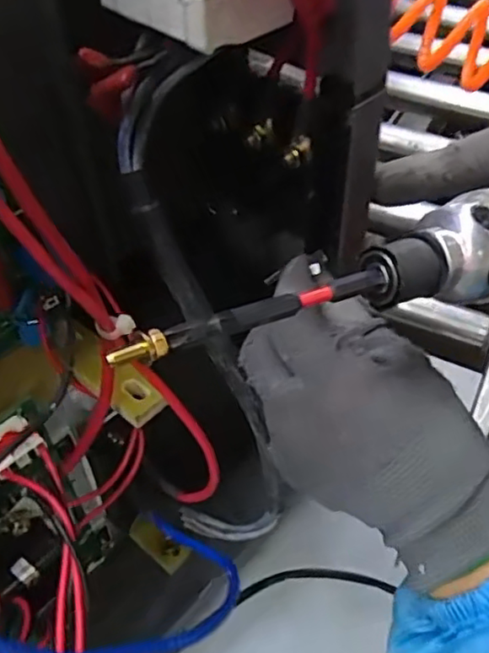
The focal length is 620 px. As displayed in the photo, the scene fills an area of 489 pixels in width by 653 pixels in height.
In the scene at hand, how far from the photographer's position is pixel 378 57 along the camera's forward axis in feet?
0.760

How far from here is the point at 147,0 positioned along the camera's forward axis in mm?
214

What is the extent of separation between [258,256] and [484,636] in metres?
0.216

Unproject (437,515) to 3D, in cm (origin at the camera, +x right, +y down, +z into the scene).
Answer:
(7.5, 7.3, 23.1)

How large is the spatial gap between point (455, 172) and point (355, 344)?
0.094 meters

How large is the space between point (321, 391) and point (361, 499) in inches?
2.15

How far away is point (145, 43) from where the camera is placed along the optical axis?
235 mm

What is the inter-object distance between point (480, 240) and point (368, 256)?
4.7 centimetres

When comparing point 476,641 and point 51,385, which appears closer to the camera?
point 476,641

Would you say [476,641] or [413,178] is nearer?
[476,641]

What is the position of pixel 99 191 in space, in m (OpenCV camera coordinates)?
(-0.069, -0.064, 0.304)

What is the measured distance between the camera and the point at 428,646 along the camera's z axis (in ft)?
0.782

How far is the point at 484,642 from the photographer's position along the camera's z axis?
21.2cm

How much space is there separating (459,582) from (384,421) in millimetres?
70

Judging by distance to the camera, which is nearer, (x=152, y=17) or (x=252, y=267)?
(x=152, y=17)

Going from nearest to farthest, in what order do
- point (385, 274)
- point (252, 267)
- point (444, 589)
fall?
point (385, 274) → point (444, 589) → point (252, 267)

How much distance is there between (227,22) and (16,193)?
87 mm

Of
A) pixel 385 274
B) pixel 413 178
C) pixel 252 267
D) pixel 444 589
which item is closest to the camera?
pixel 385 274

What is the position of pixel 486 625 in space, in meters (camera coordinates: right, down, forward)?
(0.089, 0.110, 0.218)

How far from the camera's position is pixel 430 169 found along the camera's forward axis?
273 mm

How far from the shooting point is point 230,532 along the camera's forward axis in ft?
1.067

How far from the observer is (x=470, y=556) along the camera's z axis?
224 mm

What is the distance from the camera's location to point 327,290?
0.199 metres
